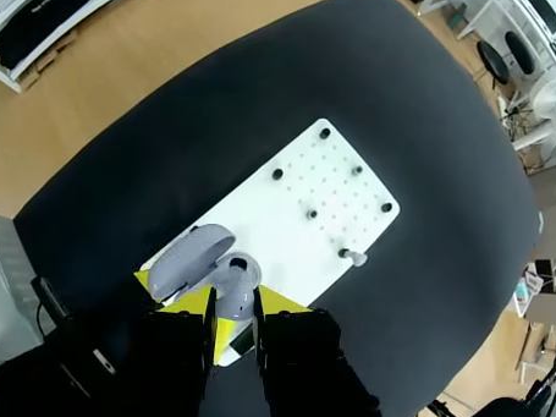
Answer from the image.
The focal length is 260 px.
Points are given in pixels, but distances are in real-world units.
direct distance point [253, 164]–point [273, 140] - 4.0 cm
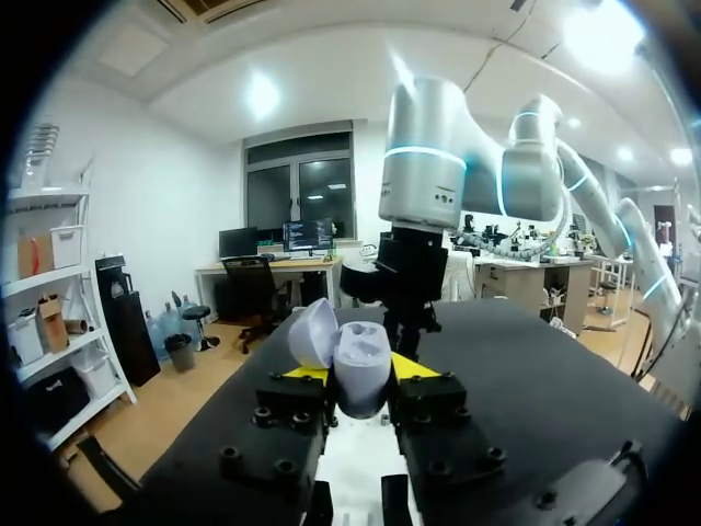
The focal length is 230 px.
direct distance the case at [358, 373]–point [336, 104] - 284.1 cm
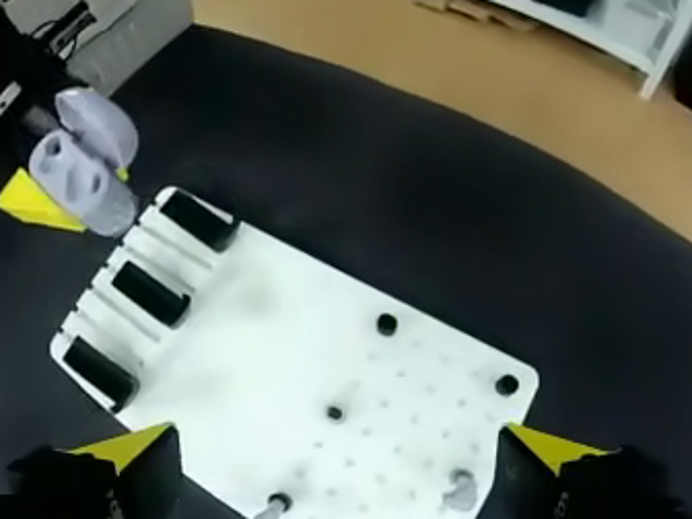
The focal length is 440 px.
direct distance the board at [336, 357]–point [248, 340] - 5.5 cm
